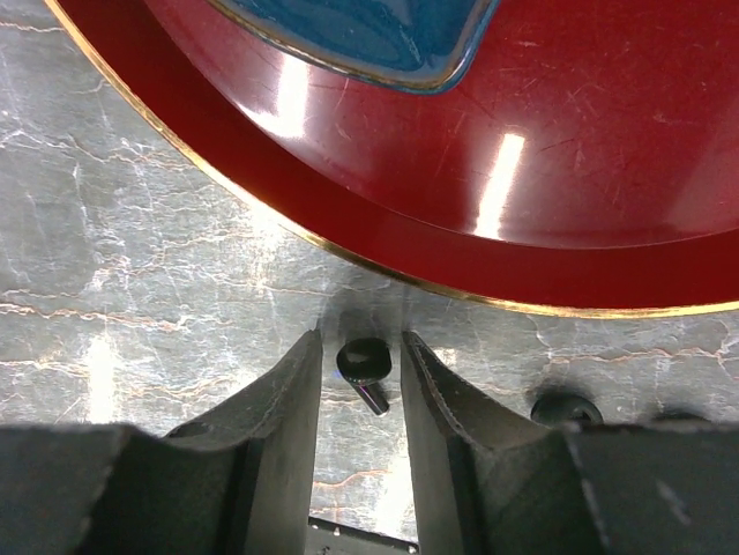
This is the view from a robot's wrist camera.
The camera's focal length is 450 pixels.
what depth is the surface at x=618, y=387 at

5.9 inches

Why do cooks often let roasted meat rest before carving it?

Resting helps the meat keep more of its juices when it is cut.

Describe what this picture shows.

Two dark gripper fingers are on either side of a small glossy black object on a grey marbled surface, near a red tray with a gold rim that holds a blue item.

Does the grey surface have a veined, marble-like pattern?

Yes, it does.

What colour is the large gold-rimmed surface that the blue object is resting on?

Red

